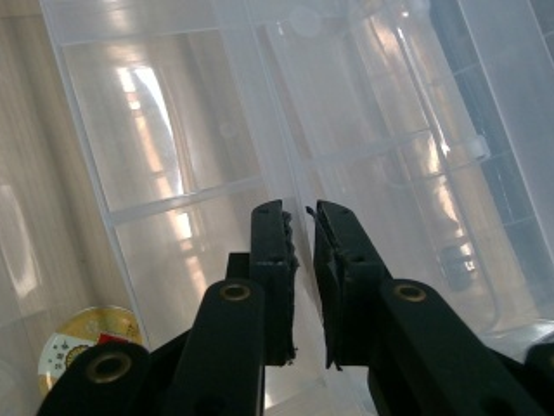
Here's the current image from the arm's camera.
1. Distance from camera to the tray at <186, 203>: does it exceed 700 mm? (yes/no)
no
2. the spot at <213, 103> vs the spot at <64, 106>, which is further away
the spot at <213, 103>
3. I need the actual distance from the tray at <186, 203> to the spot at <213, 103>, not the on-screen one.
93 mm
